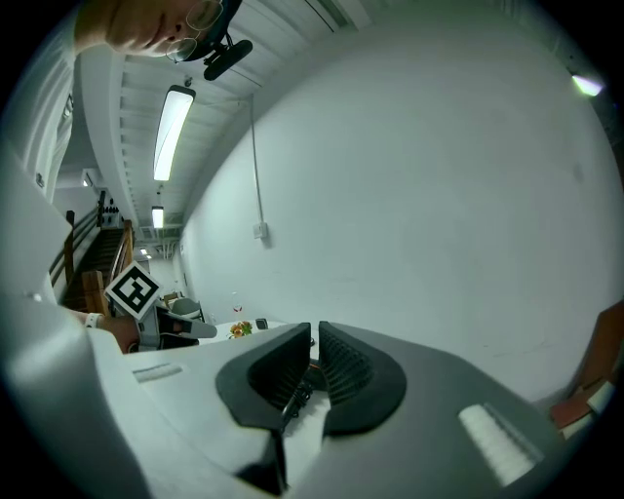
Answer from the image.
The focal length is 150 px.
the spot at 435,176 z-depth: 14.8 in
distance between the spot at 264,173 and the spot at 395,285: 36.2 in
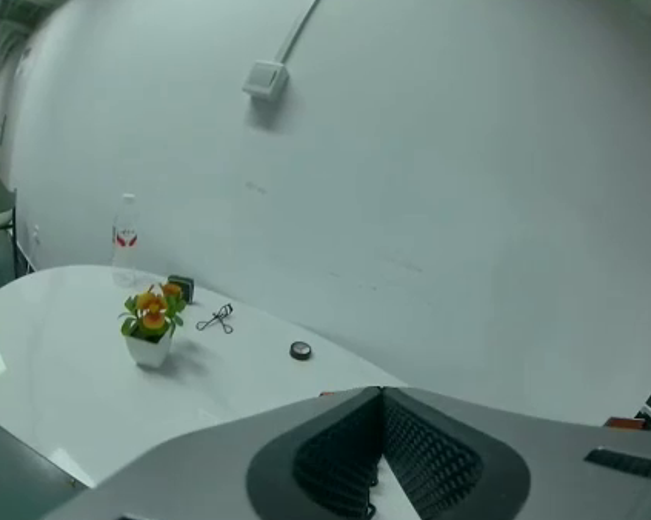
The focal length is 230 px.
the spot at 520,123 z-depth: 15.3 in
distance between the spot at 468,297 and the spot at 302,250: 17.7 in
